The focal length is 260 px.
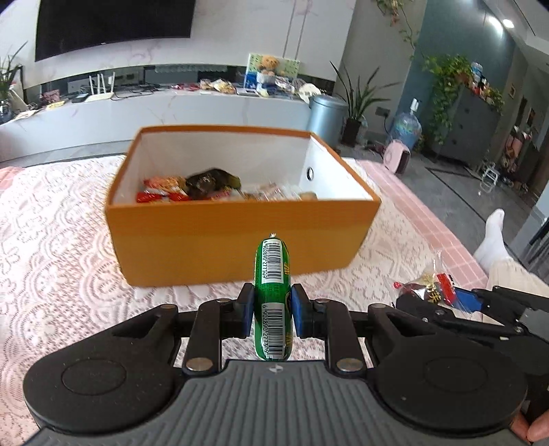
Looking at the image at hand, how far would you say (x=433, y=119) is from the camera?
220.0cm

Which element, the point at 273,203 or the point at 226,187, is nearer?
the point at 273,203

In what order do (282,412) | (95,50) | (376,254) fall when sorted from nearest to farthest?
(282,412) < (376,254) < (95,50)

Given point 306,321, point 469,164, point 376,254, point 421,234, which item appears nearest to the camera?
point 306,321

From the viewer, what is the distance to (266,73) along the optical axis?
157.6 cm

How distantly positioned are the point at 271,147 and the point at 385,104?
2.270 meters

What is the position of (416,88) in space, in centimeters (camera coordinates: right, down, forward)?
(141.3, -142.3, 201.1)

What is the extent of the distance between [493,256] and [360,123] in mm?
1777

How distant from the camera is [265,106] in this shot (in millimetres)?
1601

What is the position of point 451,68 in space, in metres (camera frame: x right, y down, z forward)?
(1.750, -1.615, 1.730)

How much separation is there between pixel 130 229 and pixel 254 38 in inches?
72.45

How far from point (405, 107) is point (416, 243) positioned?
7.811 ft

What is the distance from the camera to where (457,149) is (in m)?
2.359

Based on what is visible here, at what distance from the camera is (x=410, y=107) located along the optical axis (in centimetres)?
204.4

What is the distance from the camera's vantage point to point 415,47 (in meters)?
1.687

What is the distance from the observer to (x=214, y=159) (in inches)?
16.16

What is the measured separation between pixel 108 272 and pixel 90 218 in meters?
0.125

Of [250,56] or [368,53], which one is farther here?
[368,53]

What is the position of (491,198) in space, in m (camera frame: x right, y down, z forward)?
(2.434, -0.351, 2.129)

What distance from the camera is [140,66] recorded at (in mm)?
1331

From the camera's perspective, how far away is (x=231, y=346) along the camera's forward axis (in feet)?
0.792

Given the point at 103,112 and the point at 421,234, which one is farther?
the point at 103,112

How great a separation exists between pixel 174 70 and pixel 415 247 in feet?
6.115
